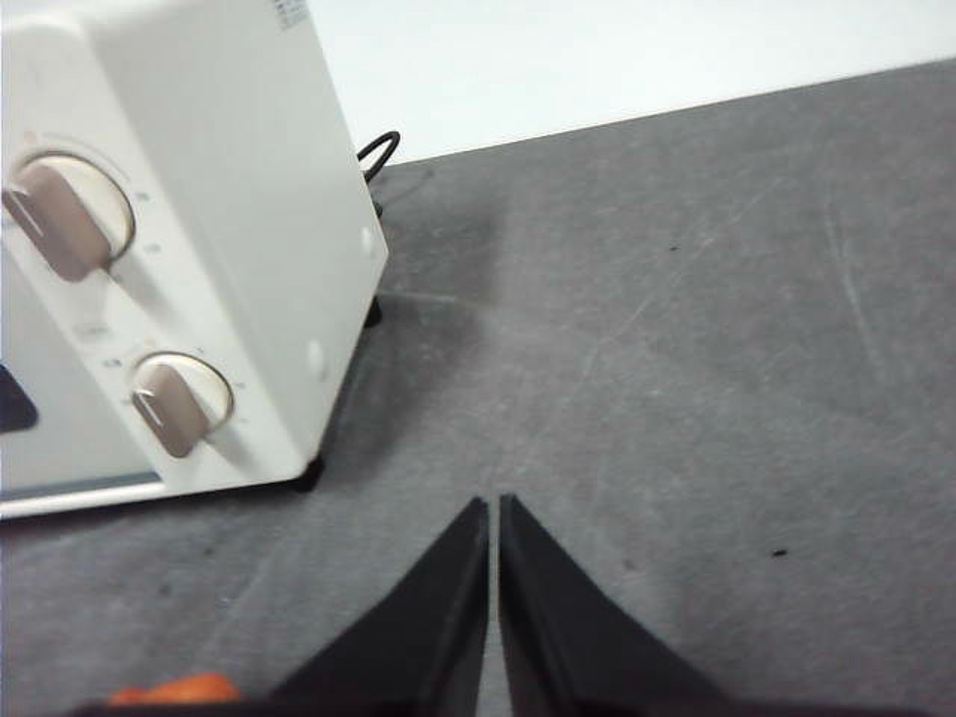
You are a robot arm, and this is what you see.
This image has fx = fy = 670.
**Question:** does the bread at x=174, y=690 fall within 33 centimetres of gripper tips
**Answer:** Yes.

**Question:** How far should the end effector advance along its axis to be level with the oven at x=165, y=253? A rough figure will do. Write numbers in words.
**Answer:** Eleven centimetres.

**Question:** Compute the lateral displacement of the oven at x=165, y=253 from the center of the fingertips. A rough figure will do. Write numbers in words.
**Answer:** Left eleven centimetres.

